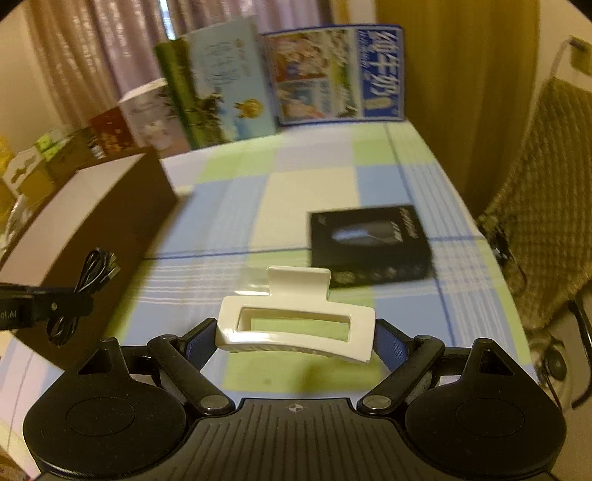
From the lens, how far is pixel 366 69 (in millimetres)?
450

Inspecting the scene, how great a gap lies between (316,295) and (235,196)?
1.098 ft

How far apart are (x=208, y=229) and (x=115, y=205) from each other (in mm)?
142

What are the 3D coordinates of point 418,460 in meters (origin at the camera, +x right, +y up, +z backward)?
(0.023, -0.038, -0.037)

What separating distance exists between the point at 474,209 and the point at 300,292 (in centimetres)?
95.4

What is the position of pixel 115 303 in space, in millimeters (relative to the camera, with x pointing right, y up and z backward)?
(-246, -65, -314)

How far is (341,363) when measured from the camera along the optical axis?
9.36 inches

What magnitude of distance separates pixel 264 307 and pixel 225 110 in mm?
512

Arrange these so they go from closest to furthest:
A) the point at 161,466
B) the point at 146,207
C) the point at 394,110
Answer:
the point at 161,466 < the point at 146,207 < the point at 394,110

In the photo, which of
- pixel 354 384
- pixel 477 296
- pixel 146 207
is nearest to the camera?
pixel 354 384

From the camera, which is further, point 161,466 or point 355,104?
point 355,104

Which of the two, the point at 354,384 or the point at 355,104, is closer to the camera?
the point at 354,384

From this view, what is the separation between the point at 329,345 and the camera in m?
0.12

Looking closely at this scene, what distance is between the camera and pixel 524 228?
58.9 centimetres

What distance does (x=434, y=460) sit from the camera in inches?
1.43

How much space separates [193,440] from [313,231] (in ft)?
0.85

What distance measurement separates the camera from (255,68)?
438 mm

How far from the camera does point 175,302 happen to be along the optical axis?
12.27 inches

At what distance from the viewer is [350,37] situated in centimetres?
40.2

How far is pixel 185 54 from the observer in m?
0.40

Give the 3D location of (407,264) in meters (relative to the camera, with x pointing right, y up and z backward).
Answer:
(0.110, -0.009, -0.259)

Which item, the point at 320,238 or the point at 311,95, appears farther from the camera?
the point at 311,95

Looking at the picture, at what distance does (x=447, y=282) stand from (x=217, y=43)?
0.54m
